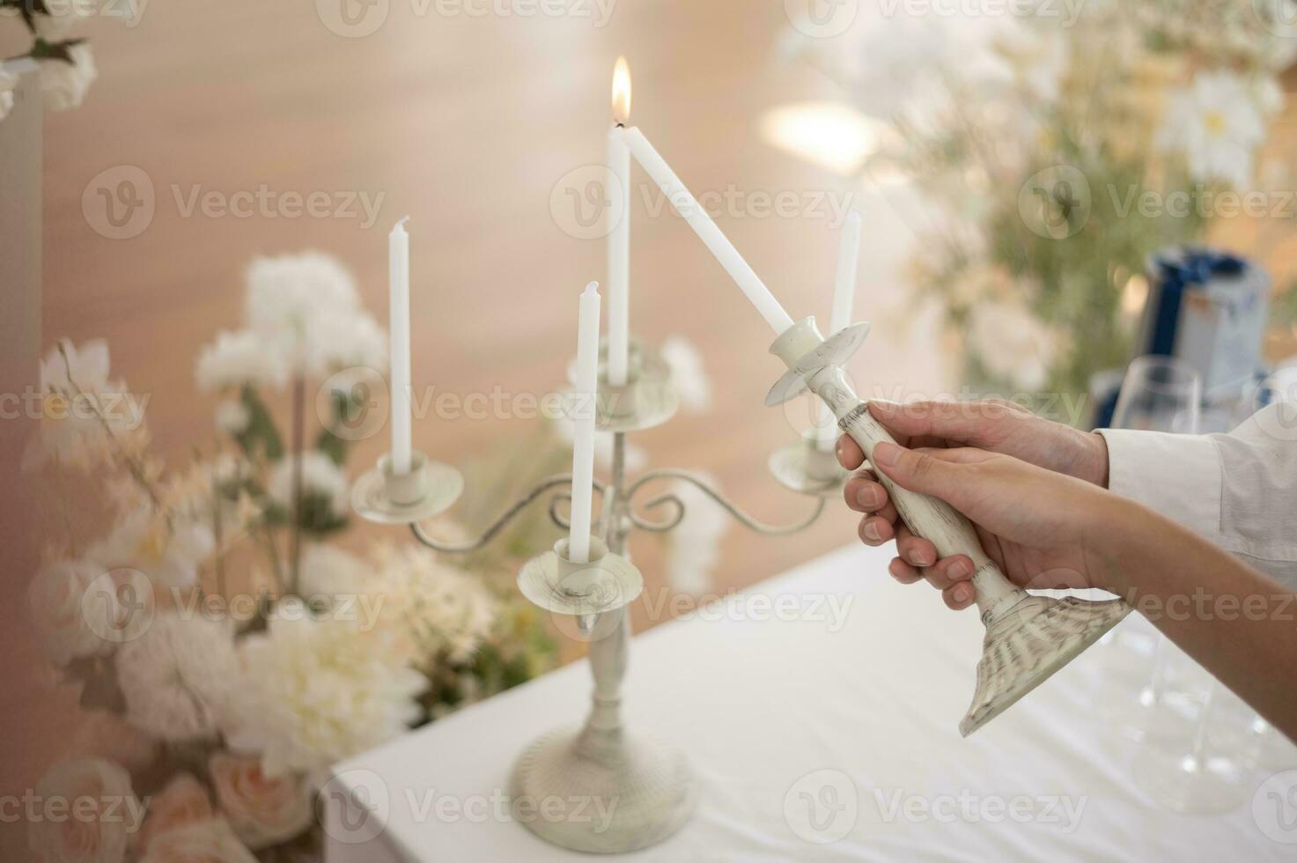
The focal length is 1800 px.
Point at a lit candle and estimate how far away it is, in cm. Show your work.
Pixel: (619, 232)
Edge pixels: (619, 384), (622, 57)
Size in pixels = sqrt((622 - 619)**2 + (384 - 57)**2) = 327 px
True size ~ 17.5 cm
Distance from the camera = focal length * true size / size in pixels = 1800 * 17.5 / 327 = 96.3 cm
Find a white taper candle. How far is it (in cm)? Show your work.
Pixel: (584, 424)
Edge pixels: (578, 562), (592, 282)
Size in pixels = sqrt((592 - 578)**2 + (562 - 282)**2) = 280 px
True size ~ 14.0 cm
Distance from the camera = focal length * true size / size in pixels = 1800 * 14.0 / 280 = 90.0 cm
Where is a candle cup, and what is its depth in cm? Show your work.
Pixel: (406, 490)
Edge pixels: (351, 500), (463, 482)
Size in pixels = sqrt((463 - 351)**2 + (500 - 482)**2) = 113 px
True size ~ 6.2 cm
Distance from the camera = focal length * true size / size in pixels = 1800 * 6.2 / 113 = 98.8 cm
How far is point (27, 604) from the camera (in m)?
1.07
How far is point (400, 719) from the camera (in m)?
1.12
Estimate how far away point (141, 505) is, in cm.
107.8
